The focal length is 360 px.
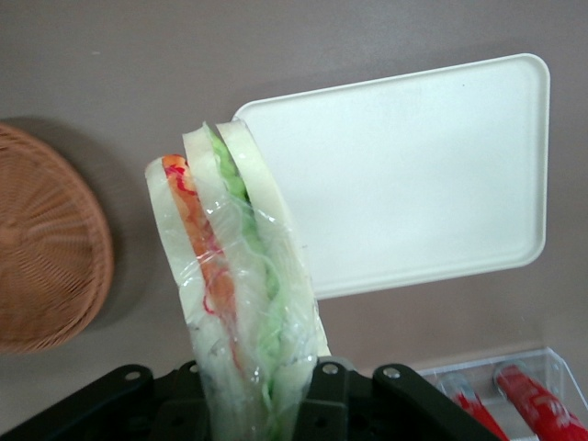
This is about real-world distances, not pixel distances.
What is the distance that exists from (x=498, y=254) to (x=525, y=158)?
131mm

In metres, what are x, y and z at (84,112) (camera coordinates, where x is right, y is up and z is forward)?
(-0.256, 0.136, 0.427)

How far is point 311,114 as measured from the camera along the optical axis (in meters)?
0.43

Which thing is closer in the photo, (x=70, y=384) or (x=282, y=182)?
(x=282, y=182)

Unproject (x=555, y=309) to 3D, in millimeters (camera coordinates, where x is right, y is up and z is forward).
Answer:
(373, -121, 509)

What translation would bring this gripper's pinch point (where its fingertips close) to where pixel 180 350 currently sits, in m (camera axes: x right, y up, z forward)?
(-0.158, -0.131, 0.358)

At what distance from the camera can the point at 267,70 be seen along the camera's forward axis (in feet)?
1.37

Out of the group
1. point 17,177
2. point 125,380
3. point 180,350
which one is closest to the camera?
point 125,380

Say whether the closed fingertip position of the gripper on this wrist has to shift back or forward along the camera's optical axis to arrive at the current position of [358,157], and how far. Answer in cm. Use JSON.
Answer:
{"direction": "forward", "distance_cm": 28.0}

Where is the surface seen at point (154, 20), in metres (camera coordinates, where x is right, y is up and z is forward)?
(-0.160, 0.232, 0.401)

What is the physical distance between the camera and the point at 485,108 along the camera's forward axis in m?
0.43

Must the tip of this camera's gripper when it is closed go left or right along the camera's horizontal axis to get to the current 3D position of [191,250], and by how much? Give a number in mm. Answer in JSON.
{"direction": "left", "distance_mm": 28}

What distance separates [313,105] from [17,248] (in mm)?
418

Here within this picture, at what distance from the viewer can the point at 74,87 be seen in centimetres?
41.9

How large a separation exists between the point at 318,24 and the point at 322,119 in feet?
0.34

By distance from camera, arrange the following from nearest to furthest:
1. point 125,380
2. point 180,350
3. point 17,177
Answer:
point 125,380
point 17,177
point 180,350

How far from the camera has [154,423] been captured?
0.09m

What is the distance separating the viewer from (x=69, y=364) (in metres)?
0.53

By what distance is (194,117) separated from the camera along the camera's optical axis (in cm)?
43.0

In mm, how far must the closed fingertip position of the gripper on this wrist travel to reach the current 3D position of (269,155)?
311

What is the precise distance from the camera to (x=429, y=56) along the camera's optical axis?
16.29 inches

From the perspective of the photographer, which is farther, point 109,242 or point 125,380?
point 109,242

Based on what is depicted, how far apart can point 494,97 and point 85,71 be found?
0.49m

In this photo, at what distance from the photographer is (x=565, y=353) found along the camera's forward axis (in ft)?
1.74

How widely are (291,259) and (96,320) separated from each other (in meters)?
0.48

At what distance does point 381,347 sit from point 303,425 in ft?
1.57

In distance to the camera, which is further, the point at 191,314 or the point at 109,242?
the point at 109,242
